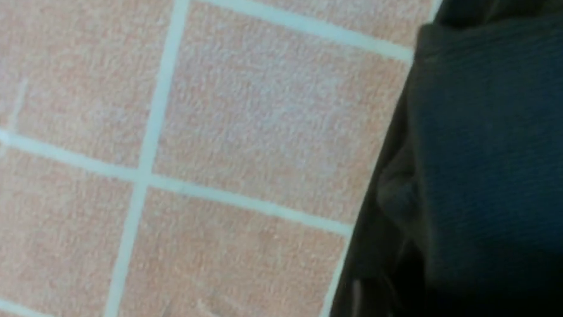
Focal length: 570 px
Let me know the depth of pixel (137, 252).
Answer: 12.5cm
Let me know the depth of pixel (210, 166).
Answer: 11.9cm
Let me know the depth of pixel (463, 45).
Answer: 10.4cm
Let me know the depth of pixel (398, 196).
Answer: 11.3cm
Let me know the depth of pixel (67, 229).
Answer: 12.3cm
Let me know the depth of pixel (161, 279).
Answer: 12.7cm
